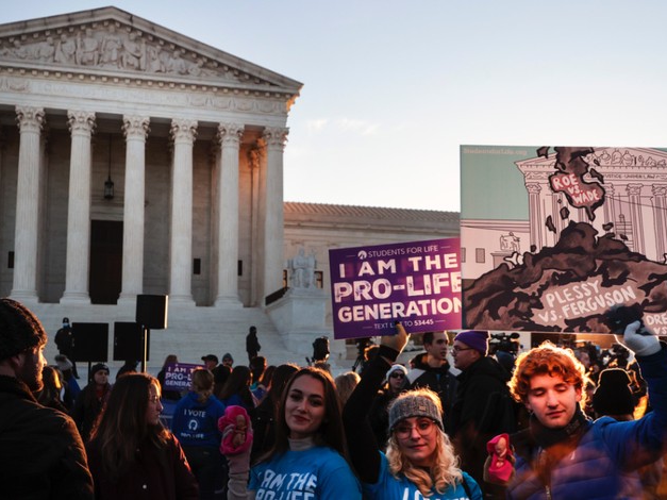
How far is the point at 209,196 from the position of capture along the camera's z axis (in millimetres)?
44316

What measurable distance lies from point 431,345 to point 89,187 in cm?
3467

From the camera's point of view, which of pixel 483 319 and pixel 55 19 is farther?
pixel 55 19

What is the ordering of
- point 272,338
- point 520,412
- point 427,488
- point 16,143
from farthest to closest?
1. point 16,143
2. point 272,338
3. point 520,412
4. point 427,488

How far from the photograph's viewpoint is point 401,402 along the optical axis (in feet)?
13.4

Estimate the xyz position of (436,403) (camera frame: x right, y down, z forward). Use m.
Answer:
(0.49, 0.73, 4.14)

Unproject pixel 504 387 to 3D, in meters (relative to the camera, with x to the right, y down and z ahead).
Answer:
(1.28, 1.03, 6.46)

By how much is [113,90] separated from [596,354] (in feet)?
98.0

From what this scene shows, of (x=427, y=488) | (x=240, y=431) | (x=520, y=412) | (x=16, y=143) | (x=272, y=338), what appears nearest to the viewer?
(x=427, y=488)

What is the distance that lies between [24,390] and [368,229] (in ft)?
161

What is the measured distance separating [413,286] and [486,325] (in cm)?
98

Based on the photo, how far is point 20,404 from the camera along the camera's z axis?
3238mm

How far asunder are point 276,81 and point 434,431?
124 feet

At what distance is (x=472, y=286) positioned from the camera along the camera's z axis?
7944 millimetres

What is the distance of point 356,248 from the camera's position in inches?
346

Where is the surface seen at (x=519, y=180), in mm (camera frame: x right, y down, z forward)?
(1773, -663, 8228)

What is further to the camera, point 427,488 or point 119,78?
point 119,78

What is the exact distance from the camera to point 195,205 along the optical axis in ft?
144

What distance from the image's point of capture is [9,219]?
42.2 m

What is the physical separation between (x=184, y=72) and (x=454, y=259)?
33.9 m

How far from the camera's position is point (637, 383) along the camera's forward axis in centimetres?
770

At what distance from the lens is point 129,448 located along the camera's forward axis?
509cm

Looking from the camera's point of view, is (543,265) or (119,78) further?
(119,78)
